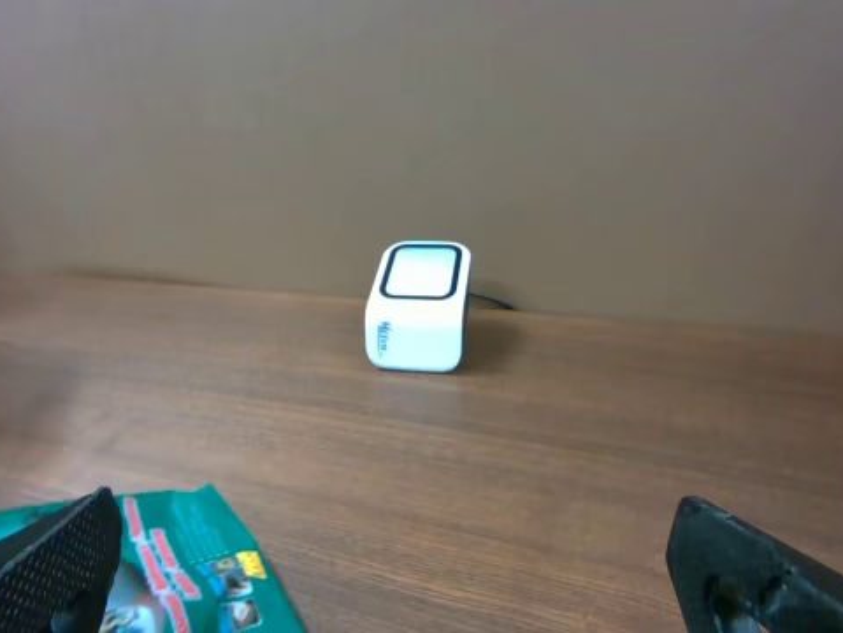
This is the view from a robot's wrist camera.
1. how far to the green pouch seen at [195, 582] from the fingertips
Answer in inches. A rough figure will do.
10
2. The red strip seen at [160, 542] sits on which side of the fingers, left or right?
left
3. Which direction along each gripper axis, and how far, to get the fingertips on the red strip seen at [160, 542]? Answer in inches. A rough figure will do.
left: 5, down: 7 and forward: 7
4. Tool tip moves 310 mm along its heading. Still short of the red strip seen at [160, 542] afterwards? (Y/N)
N
